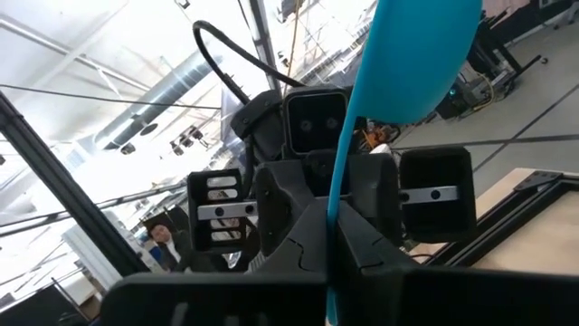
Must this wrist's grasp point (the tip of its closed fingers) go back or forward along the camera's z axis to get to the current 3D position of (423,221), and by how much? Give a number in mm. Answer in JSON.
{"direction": "forward", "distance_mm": 93}

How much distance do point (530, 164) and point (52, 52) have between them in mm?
4152

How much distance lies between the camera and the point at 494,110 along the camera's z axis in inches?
139.10

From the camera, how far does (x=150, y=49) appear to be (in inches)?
133.04

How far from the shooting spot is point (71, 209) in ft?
1.780

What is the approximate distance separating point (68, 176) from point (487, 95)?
4.807m

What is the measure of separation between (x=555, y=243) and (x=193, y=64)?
390.4 cm

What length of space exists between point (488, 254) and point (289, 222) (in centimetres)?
53.3

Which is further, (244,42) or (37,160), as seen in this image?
(244,42)

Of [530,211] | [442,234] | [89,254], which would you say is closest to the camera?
[442,234]

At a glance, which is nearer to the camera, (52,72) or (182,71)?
(52,72)

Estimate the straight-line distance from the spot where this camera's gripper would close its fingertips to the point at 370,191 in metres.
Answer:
0.054

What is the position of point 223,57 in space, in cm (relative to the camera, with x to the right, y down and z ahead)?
(-97.3, -146.7, 397.6)

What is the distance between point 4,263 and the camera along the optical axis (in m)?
3.466

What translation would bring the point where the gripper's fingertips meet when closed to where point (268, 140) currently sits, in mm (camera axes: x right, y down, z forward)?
(-30, -37, 110)

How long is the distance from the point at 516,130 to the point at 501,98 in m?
1.241

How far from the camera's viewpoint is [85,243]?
3659 millimetres

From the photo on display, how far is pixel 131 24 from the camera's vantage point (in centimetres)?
298.8

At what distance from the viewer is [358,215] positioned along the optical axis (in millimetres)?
90

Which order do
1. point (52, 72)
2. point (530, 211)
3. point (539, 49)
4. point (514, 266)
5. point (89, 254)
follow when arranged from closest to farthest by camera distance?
1. point (514, 266)
2. point (530, 211)
3. point (52, 72)
4. point (89, 254)
5. point (539, 49)

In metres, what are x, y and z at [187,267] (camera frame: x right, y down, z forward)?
(-1.164, 1.112, 3.180)

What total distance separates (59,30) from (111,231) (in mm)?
2939

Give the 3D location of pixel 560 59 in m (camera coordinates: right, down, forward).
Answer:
(3.122, -1.247, 3.414)

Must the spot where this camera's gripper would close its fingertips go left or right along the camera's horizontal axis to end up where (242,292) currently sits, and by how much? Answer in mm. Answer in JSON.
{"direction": "left", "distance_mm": 17}

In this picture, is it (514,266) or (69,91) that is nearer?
(514,266)

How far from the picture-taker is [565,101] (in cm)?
259.7

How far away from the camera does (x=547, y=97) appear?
2.868 m
